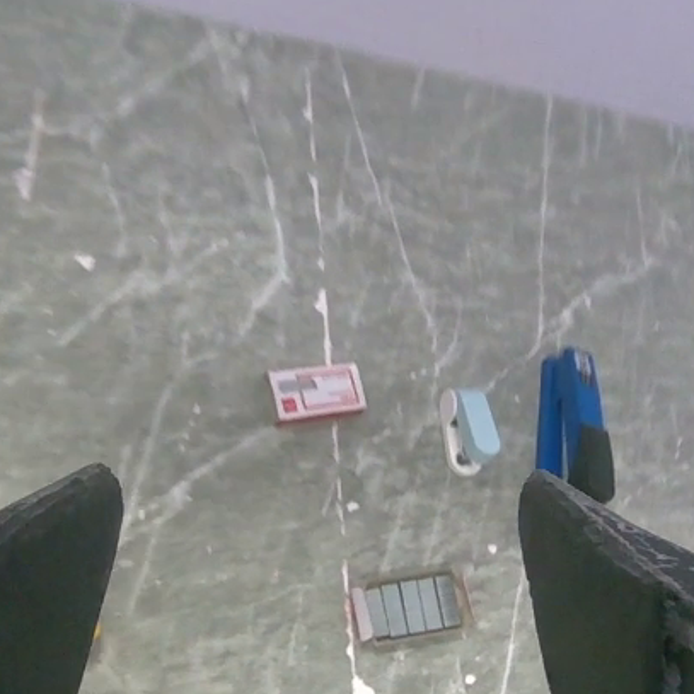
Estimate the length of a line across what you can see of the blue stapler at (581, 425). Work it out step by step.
Actual span ~ 5.1 cm
Opposite edges: (539, 425), (604, 425)
Apparent span = 604 - 539 = 65 px
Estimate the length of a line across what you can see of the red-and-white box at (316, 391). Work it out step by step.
Actual span ~ 6.7 cm
Opposite edges: (274, 397), (362, 386)
Apparent span = sqrt((362 - 274)**2 + (397 - 386)**2) = 89 px
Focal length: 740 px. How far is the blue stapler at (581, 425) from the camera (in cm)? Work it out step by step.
Depth = focal length * actual span / apparent span = 740 * 5.1 / 65 = 58.1 cm
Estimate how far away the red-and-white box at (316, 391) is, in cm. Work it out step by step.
Depth = focal length * actual span / apparent span = 740 * 6.7 / 89 = 55.7 cm
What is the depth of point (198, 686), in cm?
44.4
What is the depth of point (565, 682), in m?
0.118
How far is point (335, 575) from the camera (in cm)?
50.0
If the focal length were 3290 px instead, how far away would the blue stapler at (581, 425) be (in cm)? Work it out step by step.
Depth = focal length * actual span / apparent span = 3290 * 5.1 / 65 = 258.1 cm
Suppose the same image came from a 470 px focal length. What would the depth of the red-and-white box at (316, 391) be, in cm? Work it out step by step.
Depth = focal length * actual span / apparent span = 470 * 6.7 / 89 = 35.4 cm
